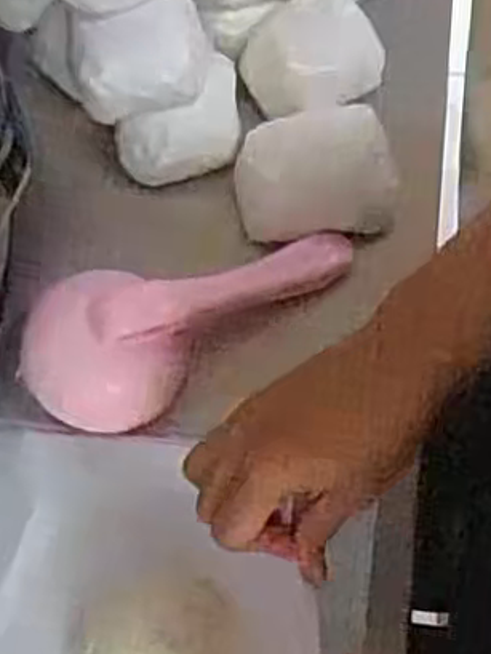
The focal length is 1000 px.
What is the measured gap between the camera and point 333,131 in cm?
61.9

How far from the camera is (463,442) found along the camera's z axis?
486mm

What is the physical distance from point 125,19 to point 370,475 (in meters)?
0.293

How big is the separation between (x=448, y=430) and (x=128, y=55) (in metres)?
0.279

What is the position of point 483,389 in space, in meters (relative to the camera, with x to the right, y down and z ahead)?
(0.112, 0.030, 0.478)

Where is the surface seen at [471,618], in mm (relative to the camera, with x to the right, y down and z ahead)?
(110, 143, 488)

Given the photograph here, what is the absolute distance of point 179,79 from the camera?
1.942ft

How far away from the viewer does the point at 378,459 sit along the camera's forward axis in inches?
19.24

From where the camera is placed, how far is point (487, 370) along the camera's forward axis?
476 mm

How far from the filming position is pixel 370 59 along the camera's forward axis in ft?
2.134

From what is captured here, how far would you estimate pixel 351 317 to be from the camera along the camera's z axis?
0.635 metres

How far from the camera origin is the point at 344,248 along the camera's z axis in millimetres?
602

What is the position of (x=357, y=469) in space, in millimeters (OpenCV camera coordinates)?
(55, 70, 488)

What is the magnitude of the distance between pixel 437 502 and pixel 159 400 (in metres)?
0.170

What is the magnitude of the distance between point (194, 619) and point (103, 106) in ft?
0.979

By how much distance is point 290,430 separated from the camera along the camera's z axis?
0.488m
